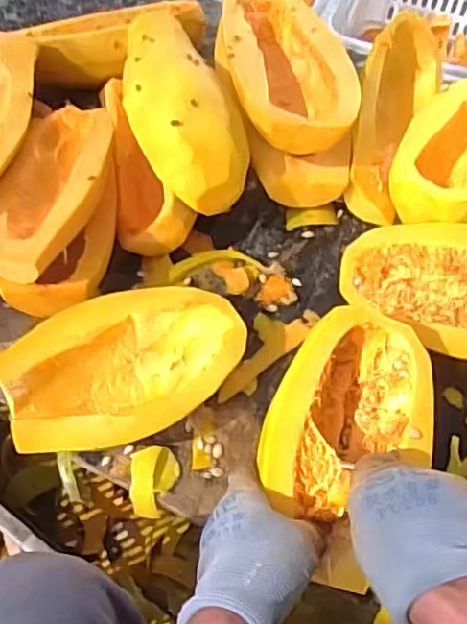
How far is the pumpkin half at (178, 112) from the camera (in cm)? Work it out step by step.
Opposite edges: (129, 26), (235, 203)
True span ~ 19.9 cm
Span in the image = sqrt((235 - 129)**2 + (203 - 26)**2) = 206 px
Focal length ~ 610 px
Depth = focal length * true span / span in the image = 610 * 19.9 / 206 = 58.9 cm
